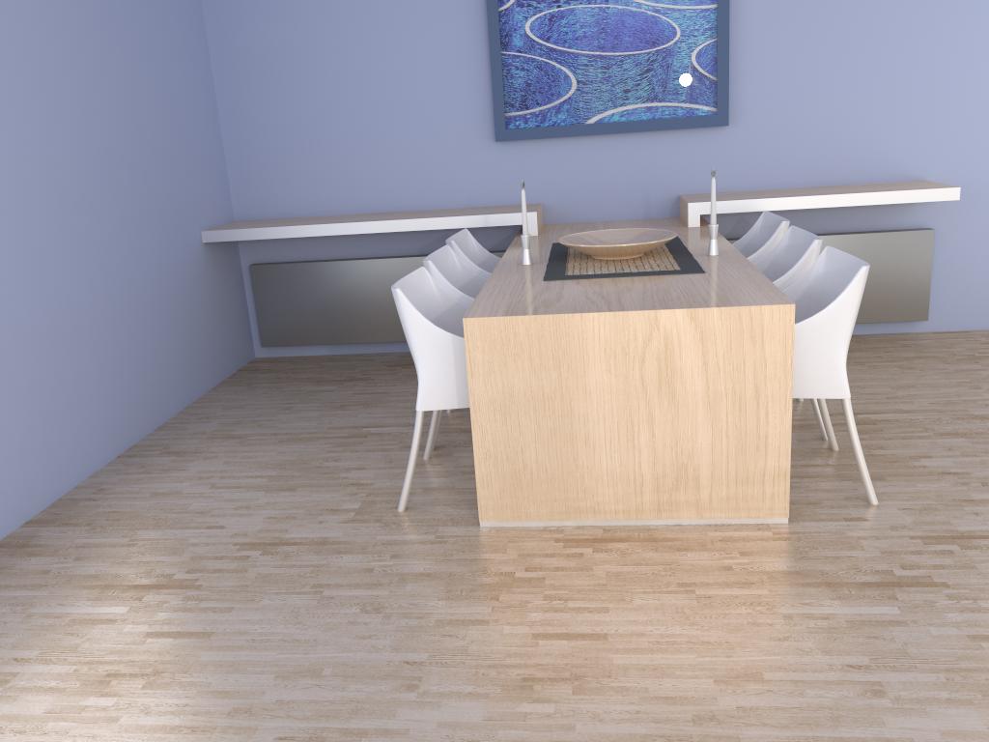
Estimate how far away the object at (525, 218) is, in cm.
353.6
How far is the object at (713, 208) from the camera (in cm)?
344.0
